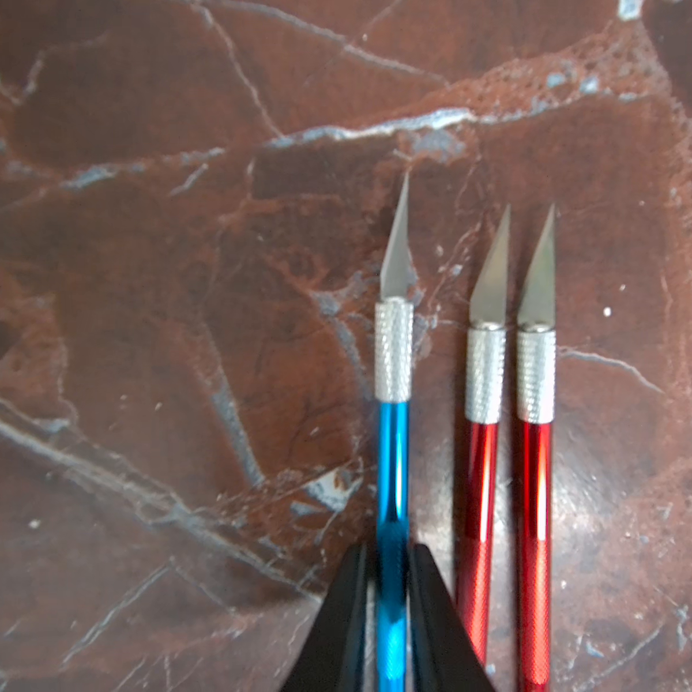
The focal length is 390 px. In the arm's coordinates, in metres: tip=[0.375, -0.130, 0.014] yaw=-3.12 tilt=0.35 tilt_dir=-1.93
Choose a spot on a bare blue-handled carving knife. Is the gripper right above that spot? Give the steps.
Bare blue-handled carving knife: at (392, 467)
Where the gripper would land: (387, 563)
Offset right in the image ≈ 0.002 m
Offset up in the image ≈ 0.024 m
Image right, in the arm's axes = (cos(yaw), sin(yaw)) = (cos(-3.12), sin(-3.12)) = (-1.000, -0.022)
Image up, in the arm's axes = (-sin(yaw), cos(yaw)) = (0.022, -1.000)
Move = offset right × image right + offset up × image up = 0.002 × (-1.000, -0.022) + 0.024 × (0.022, -1.000) = (-0.001, -0.024) m
Goal = tip + move = (0.375, -0.130) + (-0.001, -0.024) = (0.374, -0.154) m
Length of the move = √((-0.001)² + (-0.024)²) = 0.024 m
Lined up (within 0.02 m)? 0.024 ≥ 0.02, so no
